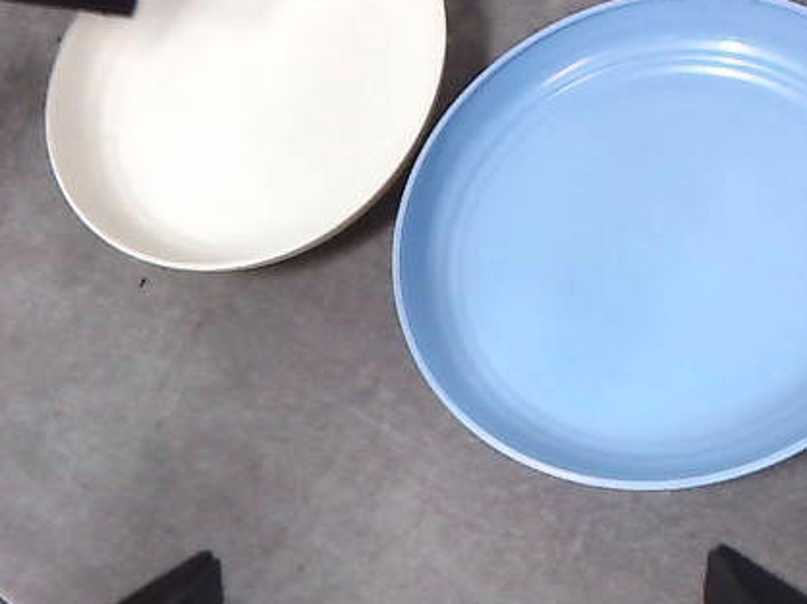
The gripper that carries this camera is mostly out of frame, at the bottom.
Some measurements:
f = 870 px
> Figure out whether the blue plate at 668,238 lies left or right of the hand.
right
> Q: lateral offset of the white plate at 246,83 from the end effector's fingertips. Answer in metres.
left: 0.106 m
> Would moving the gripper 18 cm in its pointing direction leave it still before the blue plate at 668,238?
yes
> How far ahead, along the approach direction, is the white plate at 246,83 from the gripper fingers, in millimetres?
~344 mm
